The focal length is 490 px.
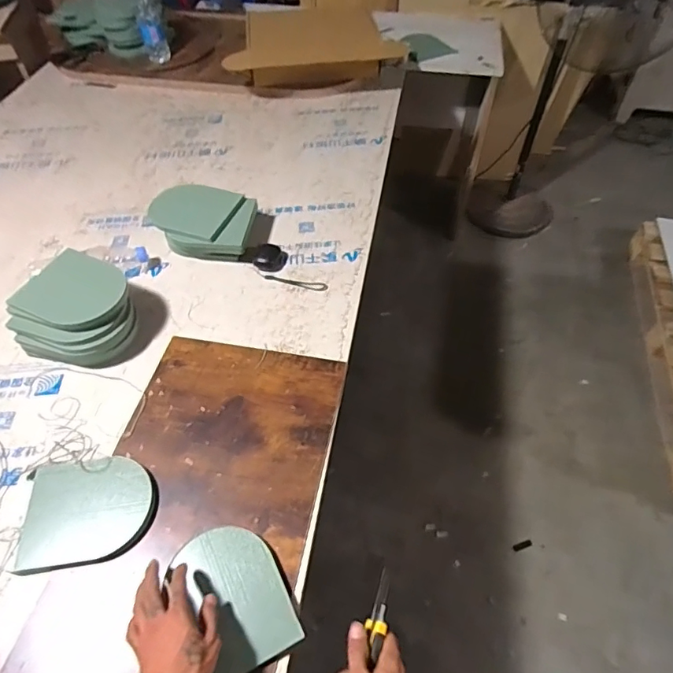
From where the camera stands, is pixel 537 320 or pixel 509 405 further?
pixel 537 320

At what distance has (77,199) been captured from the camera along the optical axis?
1.127 meters

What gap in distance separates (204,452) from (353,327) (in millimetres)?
337

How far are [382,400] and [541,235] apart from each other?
123.5 centimetres

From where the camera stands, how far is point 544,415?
1.678 m

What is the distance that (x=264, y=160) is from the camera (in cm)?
120.8

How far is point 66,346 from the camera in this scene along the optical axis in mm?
798

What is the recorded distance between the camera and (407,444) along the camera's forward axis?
1.627m

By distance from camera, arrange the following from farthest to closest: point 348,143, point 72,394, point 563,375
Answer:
point 563,375
point 348,143
point 72,394

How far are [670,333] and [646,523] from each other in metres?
0.703

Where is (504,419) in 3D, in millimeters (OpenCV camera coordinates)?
(583, 289, 1680)

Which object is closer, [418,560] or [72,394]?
[72,394]

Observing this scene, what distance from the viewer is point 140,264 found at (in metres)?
0.987

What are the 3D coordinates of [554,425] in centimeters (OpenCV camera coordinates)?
(74.3, 30.3, 165.4)

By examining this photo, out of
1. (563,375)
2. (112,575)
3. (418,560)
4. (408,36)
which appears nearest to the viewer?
(112,575)

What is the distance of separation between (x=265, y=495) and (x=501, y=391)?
123.8cm

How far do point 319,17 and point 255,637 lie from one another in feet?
5.059

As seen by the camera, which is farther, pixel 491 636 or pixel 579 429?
pixel 579 429

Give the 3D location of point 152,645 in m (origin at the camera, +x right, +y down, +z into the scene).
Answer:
(-0.196, 0.328, 0.515)

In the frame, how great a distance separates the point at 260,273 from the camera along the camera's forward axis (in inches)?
38.08

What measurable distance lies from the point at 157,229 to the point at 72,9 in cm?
94.6

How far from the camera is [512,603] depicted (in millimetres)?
1356

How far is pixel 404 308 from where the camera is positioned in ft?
5.924
